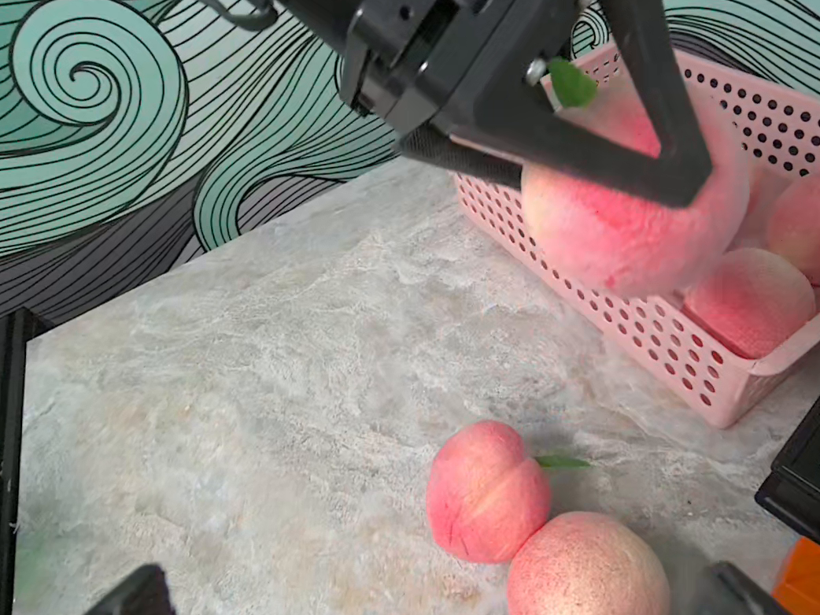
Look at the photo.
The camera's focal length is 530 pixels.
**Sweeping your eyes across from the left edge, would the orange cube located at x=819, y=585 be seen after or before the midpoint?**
after

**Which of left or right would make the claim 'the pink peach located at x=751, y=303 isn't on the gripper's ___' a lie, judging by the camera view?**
right

